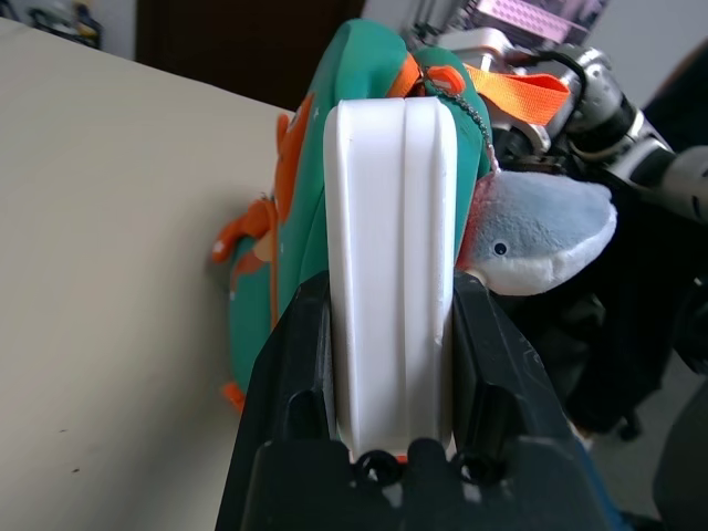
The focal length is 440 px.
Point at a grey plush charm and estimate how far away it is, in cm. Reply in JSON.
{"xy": [537, 226], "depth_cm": 20.5}
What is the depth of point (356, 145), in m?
0.093
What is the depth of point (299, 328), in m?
0.093
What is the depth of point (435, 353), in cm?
9.9
